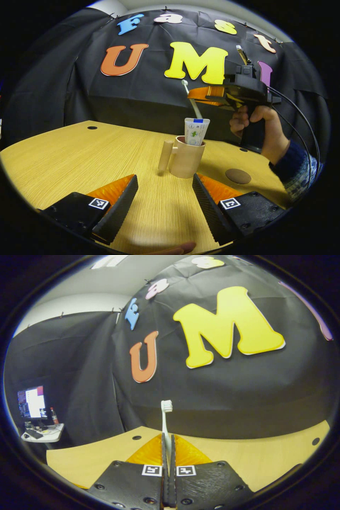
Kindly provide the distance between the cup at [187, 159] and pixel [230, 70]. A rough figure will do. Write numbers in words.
five hundred sixty-five millimetres
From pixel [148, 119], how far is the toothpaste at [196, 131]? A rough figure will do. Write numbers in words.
three hundred eighty-two millimetres
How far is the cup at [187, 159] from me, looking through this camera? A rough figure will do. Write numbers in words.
two hundred twenty-three millimetres
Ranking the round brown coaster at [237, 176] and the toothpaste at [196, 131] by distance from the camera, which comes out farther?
the round brown coaster
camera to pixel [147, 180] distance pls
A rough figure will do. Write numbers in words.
two hundred millimetres
